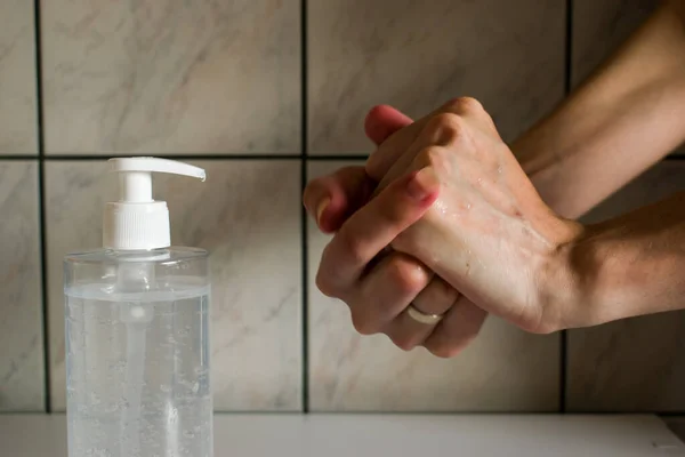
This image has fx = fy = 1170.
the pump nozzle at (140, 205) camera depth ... 23.8in
